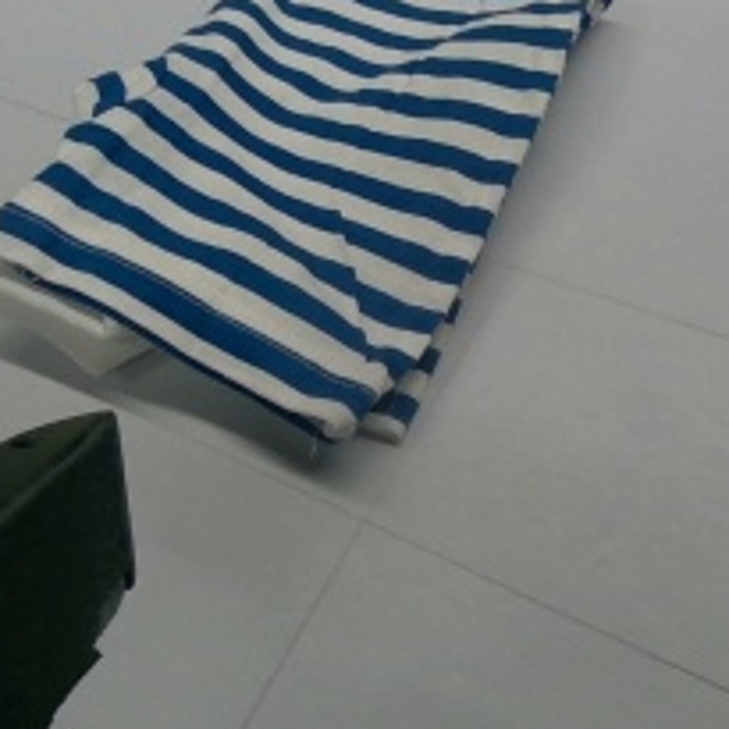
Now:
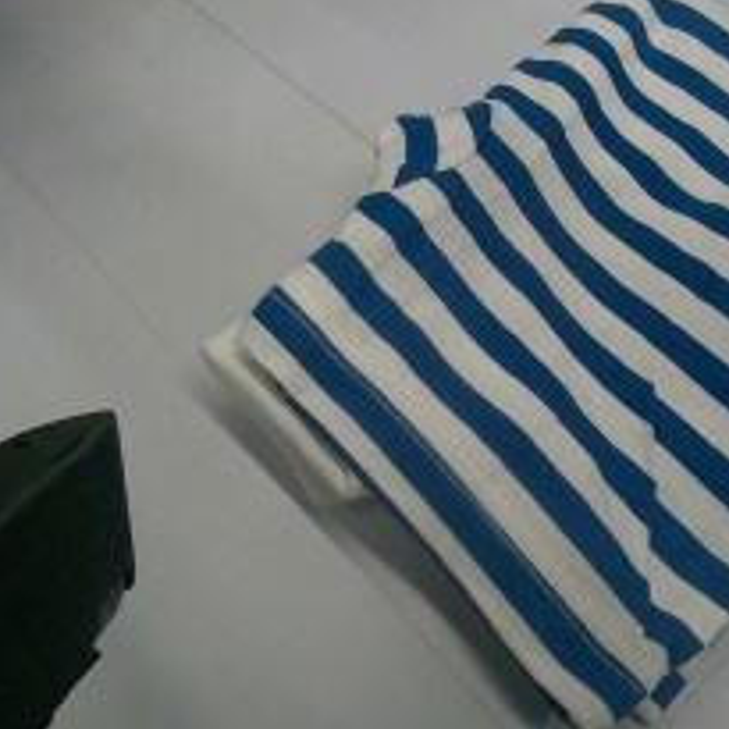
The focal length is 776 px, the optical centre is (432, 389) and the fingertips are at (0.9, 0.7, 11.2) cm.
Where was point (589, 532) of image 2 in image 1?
[309, 307]
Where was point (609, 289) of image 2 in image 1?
[292, 162]
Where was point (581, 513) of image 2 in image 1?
[300, 297]
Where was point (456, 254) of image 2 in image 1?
[158, 155]
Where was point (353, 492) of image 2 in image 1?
[111, 331]
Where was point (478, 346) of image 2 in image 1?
[191, 212]
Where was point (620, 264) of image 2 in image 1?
[298, 145]
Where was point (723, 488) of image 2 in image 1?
[406, 260]
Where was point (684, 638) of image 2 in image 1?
[398, 358]
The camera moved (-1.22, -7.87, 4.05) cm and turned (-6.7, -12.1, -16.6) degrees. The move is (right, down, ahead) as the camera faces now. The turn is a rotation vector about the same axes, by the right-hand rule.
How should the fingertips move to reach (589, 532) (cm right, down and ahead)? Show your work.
Match in image 1: (309, 307)
Lens distortion: small
Without the rotation = (309, 307) rotated by (6.7, 12.1, 16.6) degrees = (513, 207)
Disparity in y = 207 - 532 = -325 px
Pixels from centre = 207 - 389 = -182 px
Depth = (focal length * move down - pixels from centre * move ahead) / disparity = (776 * (-7.87) - (-182) * 4.05) / (-325) = (-6107.12 - (-737.1)) / (-325) = -5370.02 / (-325) = 16.5 cm
Right of the camera = (x - centre x) * depth / focal length = (589 - 432) * 16.5 / 776 = 3.3 cm
Down from the camera = (y - centre y) * depth / focal length = (532 - 389) * 16.5 / 776 = 3.0 cm
From the fingertips = (right, down, depth) - fingertips = (3.3, 3.0, 16.5) - (0.9, 0.7, 11.2) = (2.4, 2.3, 5.3) cm
Would the fingertips close on that exact spot? no
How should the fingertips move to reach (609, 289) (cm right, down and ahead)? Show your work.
Match in image 1: (292, 162)
Lens distortion: small
Without the rotation = (292, 162) rotated by (6.7, 12.1, 16.6) degrees = (539, 54)
Disparity in y = 54 - 289 = -235 px
Pixels from centre = 54 - 389 = -335 px
Depth = (focal length * move down - pixels from centre * move ahead) / disparity = (776 * (-7.87) - (-335) * 4.05) / (-235) = (-6107.12 - (-1356.75)) / (-235) = -4750.37 / (-235) = 20.2 cm
Right of the camera = (x - centre x) * depth / focal length = (609 - 432) * 20.2 / 776 = 4.6 cm
Down from the camera = (y - centre y) * depth / focal length = (289 - 389) * 20.2 / 776 = -2.6 cm
From the fingertips = (right, down, depth) - fingertips = (4.6, -2.6, 20.2) - (0.9, 0.7, 11.2) = (3.7, -3.3, 9.0) cm
Would the fingertips close on that exact spot? no
